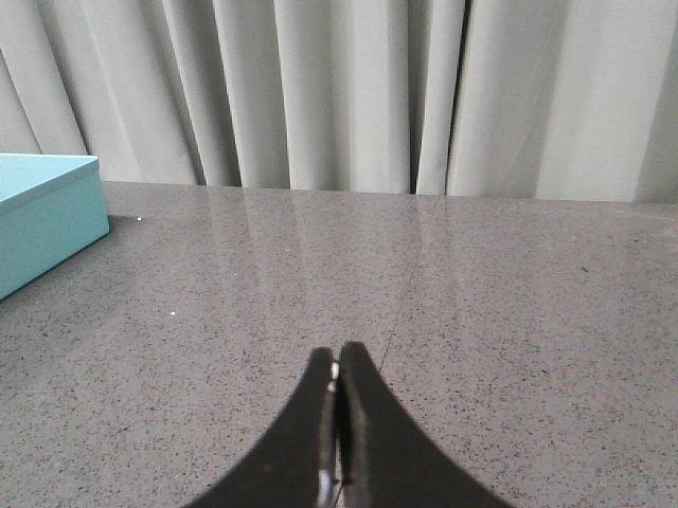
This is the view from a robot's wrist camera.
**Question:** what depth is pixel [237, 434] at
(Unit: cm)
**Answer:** Roughly 36.8 cm.

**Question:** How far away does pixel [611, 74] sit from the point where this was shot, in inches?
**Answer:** Roughly 24.4 in.

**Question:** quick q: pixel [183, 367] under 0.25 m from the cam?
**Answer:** No.

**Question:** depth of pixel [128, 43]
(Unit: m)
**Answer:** Roughly 0.778 m.

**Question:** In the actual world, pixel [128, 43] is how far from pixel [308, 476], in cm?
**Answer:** Roughly 83.8 cm.

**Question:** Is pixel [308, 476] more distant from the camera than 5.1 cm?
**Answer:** Yes.

